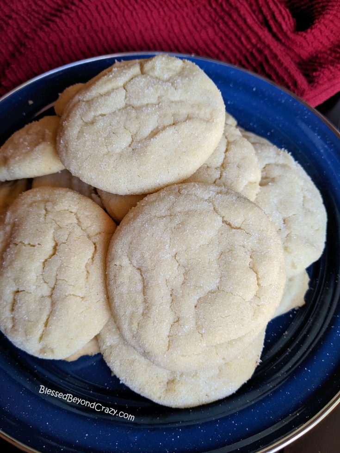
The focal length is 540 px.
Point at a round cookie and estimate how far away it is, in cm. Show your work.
Position in the image: (193, 272)
Edge pixels: (125, 338), (258, 208)
Size in pixels = √((258 - 125)² + (338 - 208)²) = 186 px
Physical size ≈ 7.3 cm
Distance = focal length × physical size / size in pixels = 540 × 7.3 / 186 = 21.2 cm
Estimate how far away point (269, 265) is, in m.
0.209
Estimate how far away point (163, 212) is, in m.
0.215
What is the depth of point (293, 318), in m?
0.242
